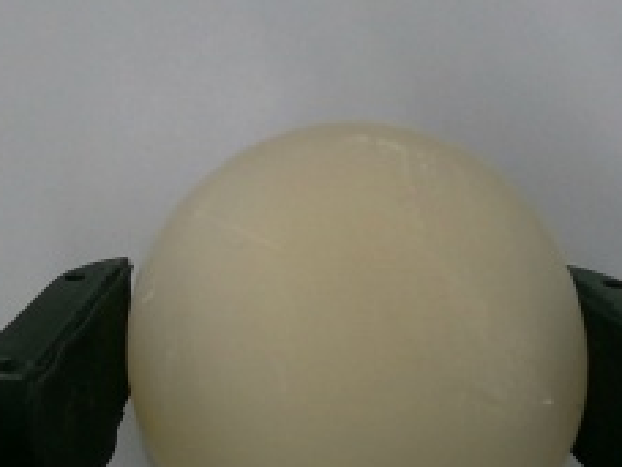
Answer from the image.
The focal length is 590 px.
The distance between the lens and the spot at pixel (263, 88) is 12.4 centimeters.
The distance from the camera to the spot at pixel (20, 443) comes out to 6.2 centimeters.
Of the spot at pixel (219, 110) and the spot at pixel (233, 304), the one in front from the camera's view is the spot at pixel (233, 304).
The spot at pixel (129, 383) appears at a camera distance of 8.0 centimeters.
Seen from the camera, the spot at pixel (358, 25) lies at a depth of 12.9 centimeters.
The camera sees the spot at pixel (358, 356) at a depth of 7.1 centimeters.
